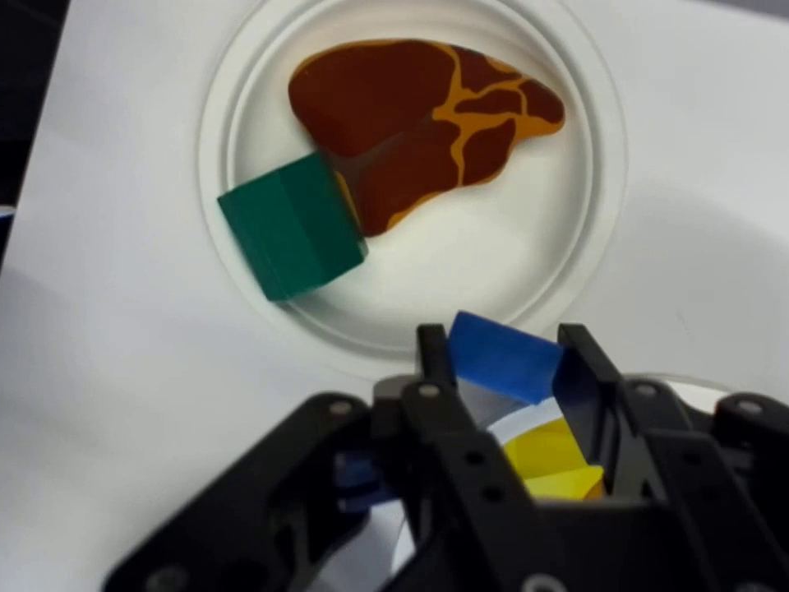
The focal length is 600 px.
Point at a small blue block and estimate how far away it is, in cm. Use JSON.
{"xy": [507, 360], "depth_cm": 16.5}
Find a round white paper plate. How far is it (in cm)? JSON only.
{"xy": [493, 253], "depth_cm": 22.6}
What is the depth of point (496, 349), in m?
0.164
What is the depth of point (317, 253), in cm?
19.2
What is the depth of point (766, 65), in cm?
20.4
